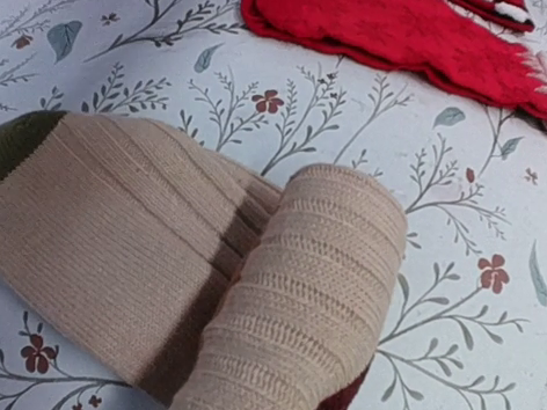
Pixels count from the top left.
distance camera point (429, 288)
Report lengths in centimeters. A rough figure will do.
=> Around 14 centimeters.
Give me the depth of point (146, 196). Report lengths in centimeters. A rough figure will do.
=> Around 12 centimeters.
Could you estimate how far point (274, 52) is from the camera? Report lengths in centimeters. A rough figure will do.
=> Around 19 centimeters.
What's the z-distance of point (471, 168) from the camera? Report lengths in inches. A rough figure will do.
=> Around 7 inches.
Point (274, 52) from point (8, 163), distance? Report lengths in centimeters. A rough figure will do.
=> Around 13 centimeters.
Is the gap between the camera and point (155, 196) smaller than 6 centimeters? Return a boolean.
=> False
